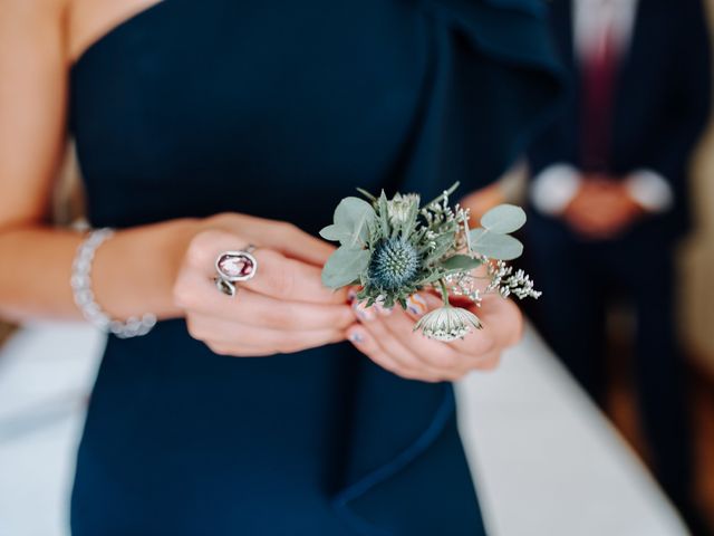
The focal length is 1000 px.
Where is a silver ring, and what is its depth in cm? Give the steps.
Position in the image: (234, 269)
Endpoints: (218, 288), (254, 246)
Span in pixels = sqrt((254 - 218)**2 + (288 - 246)**2) = 55 px
True span ~ 3.3 cm
Distance = focal length * true span / span in pixels = 1000 * 3.3 / 55 = 60.0 cm
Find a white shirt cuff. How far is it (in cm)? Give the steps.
Position in the image: (555, 189)
Endpoints: (536, 208), (573, 168)
Span in pixels = sqrt((573 - 536)**2 + (208 - 168)**2) = 54 px
True span ~ 9.1 cm
Distance = focal length * true span / span in pixels = 1000 * 9.1 / 54 = 168.5 cm
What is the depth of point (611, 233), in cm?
162.6
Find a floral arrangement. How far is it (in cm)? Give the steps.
Position in the image: (425, 255)
Endpoints: (320, 235), (530, 279)
Span in pixels = sqrt((530 - 320)**2 + (279 - 235)**2) = 215 px
True span ~ 11.4 cm
Distance = focal length * true span / span in pixels = 1000 * 11.4 / 215 = 53.0 cm
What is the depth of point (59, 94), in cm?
74.6
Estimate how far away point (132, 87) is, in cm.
72.3
